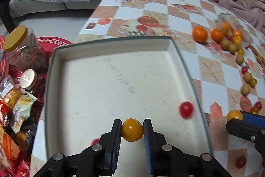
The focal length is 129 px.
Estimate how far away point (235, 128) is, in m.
0.103
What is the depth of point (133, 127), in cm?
11.0
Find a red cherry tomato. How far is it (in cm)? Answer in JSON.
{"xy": [185, 110], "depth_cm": 17.2}
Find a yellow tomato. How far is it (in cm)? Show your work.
Position in the image: (132, 130)
Opposite edges: (132, 118), (132, 142)
Size in the image = 142 − 118 = 24 px
True size ≈ 2.2 cm
Distance = focal length × true size ÷ size in the image = 129 × 2.2 ÷ 24 = 11.8 cm
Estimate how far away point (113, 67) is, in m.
0.209
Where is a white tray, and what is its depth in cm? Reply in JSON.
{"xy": [110, 82], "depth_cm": 19.6}
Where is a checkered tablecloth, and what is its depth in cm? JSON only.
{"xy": [152, 0], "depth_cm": 32.5}
